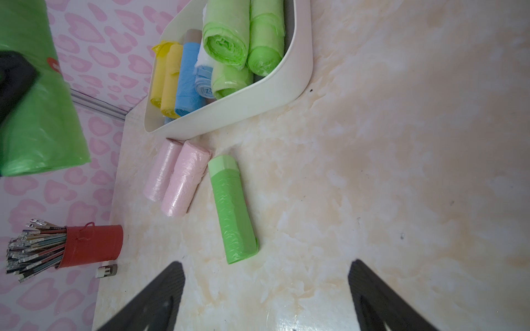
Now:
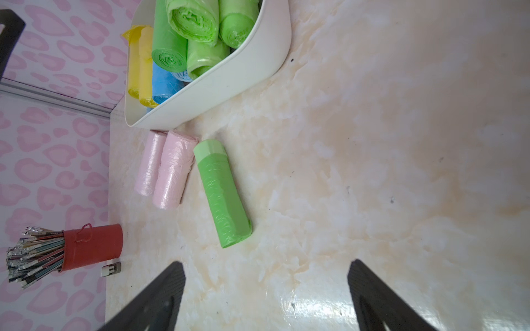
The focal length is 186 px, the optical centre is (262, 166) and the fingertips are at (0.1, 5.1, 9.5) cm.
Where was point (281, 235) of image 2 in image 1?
[288, 257]
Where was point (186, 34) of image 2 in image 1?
[217, 57]
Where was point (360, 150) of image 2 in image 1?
[372, 183]
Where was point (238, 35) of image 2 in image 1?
[263, 65]
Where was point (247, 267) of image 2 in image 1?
[250, 286]
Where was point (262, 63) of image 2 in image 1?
[283, 92]
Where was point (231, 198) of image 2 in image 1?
[241, 214]
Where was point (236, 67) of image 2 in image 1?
[259, 93]
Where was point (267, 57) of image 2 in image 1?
[289, 87]
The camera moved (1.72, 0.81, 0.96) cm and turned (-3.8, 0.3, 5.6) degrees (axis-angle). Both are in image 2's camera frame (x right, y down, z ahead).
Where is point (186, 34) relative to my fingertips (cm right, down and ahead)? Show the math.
In image 1: (217, 57)
Lens distortion: small
With the camera's turn undone = (217, 57) rotated by (3.8, -0.3, -5.6) degrees = (203, 45)
Parallax in x = 203 − 186 = 17 px
Pixels from centre = 203 − 262 = -59 px
Depth = (focal length × move right − pixels from centre × move ahead) ÷ parallax = (186 × 1.72 − (-59) × 0.96) ÷ 17 = (319.92 − (-56.64)) ÷ 17 = 376.56 ÷ 17 = 22.2 cm
Right of the camera ≈ -9.2 cm
Down from the camera ≈ -14.8 cm
From the fingertips = (right, down, depth) − fingertips = (-9.2, -14.8, 22.2) − (0.1, 5.1, 9.5) = (-9.3, -19.9, 12.7) cm
Is that point where the fingertips would close? no
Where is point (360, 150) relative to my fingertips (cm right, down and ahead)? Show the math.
In image 1: (372, 183)
Lens distortion: small
With the camera's turn undone = (372, 183) rotated by (3.8, -0.3, -5.6) degrees = (371, 160)
Parallax in x = 371 − 360 = 11 px
Pixels from centre = 371 − 262 = 109 px
Depth = (focal length × move right − pixels from centre × move ahead) ÷ parallax = (186 × 1.72 − 109 × 0.96) ÷ 11 = (319.92 − 104.64) ÷ 11 = 215.28 ÷ 11 = 19.6 cm
Right of the camera = (x − centre x) × depth ÷ focal length = (360 − 262) × 19.6 ÷ 186 = 10.3 cm
Down from the camera = (y − centre y) × depth ÷ focal length = (150 − 166) × 19.6 ÷ 186 = -1.7 cm
From the fingertips = (right, down, depth) − fingertips = (10.3, -1.7, 19.6) − (0.1, 5.1, 9.5) = (10.2, -6.8, 10.1) cm
Is that point where the fingertips would close? no
